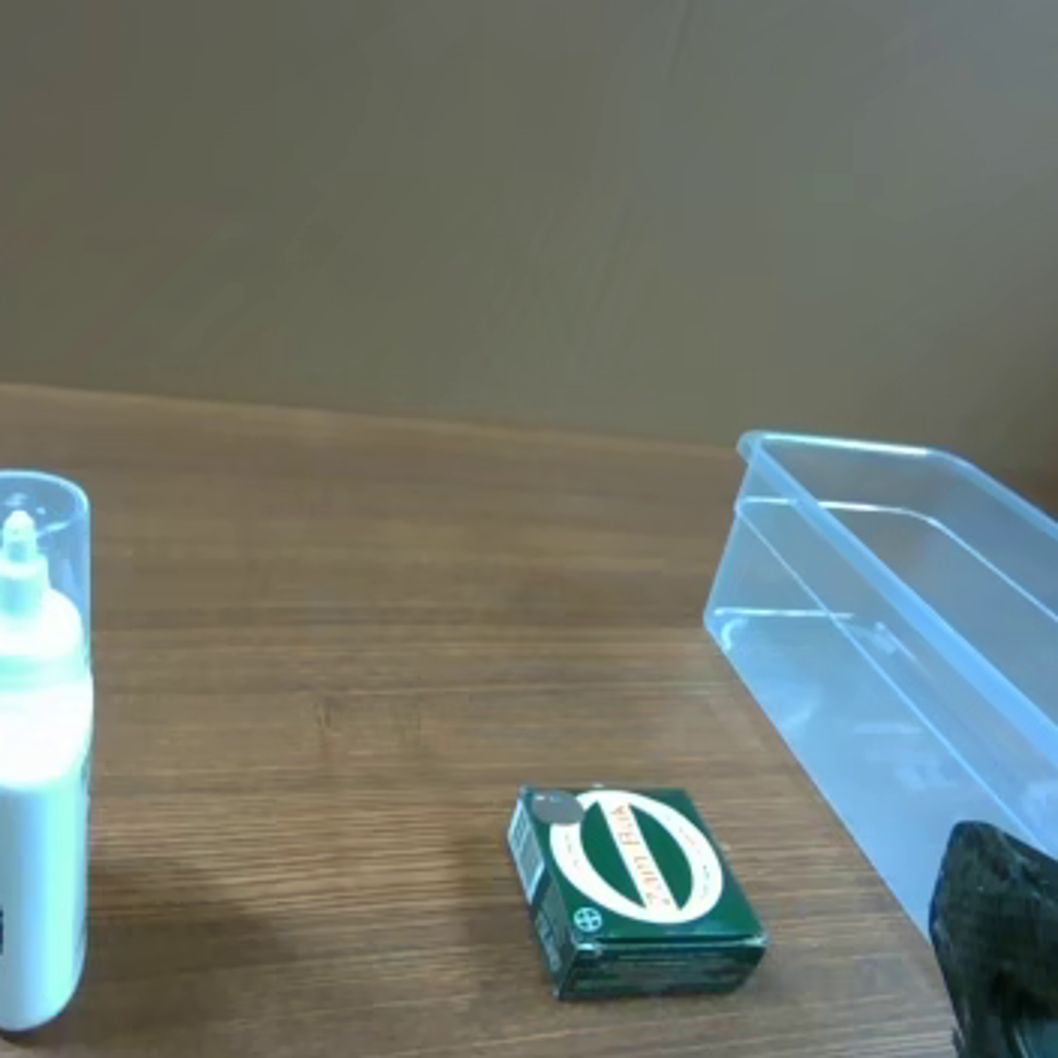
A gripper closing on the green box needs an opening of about 7 centimeters.
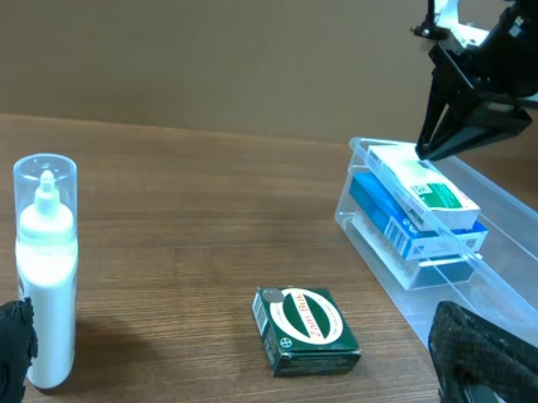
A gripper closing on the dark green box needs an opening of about 7 centimeters.
